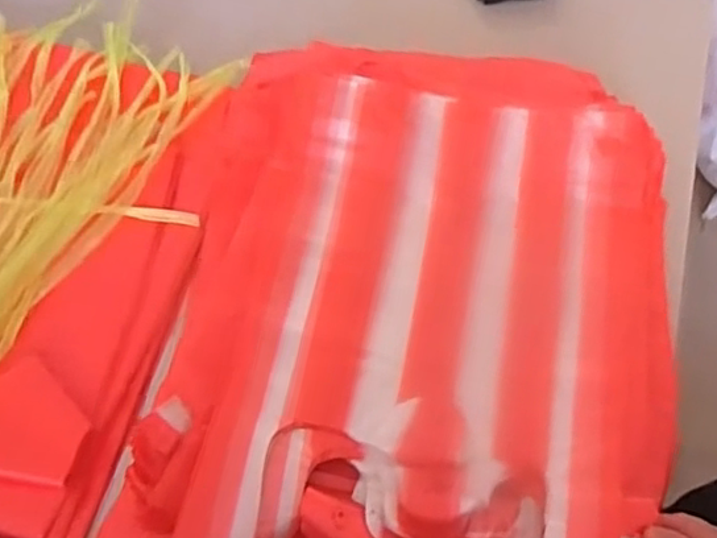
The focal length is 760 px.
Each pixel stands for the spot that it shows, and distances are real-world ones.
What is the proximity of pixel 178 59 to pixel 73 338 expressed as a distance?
0.301 meters

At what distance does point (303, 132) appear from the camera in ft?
2.307

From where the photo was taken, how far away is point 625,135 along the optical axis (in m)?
0.659

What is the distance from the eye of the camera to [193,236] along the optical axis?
723 mm

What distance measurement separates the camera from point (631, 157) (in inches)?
25.88

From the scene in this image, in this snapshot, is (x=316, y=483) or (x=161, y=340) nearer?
(x=316, y=483)

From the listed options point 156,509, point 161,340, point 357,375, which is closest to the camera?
point 156,509

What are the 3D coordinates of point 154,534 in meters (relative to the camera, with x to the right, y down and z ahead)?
(-0.143, 0.189, 0.545)

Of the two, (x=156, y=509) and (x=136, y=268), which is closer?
(x=156, y=509)

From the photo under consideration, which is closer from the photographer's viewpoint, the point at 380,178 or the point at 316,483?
the point at 316,483

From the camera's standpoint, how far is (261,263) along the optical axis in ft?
2.164

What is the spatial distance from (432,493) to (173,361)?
0.849ft

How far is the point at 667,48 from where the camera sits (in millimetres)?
839

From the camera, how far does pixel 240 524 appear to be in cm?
53.9

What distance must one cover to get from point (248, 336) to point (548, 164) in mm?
295

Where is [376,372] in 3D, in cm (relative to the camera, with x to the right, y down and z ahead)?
(1.5, 8.4, 60.6)

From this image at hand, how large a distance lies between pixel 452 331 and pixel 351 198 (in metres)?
0.151

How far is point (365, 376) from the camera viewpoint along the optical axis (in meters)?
0.605

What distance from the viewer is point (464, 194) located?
0.671 meters

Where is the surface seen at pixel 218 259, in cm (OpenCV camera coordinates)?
(-12.1, -0.6, 70.0)

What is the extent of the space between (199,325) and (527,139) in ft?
1.061

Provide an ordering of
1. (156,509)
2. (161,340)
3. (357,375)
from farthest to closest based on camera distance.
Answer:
(161,340), (357,375), (156,509)

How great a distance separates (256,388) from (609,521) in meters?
0.282
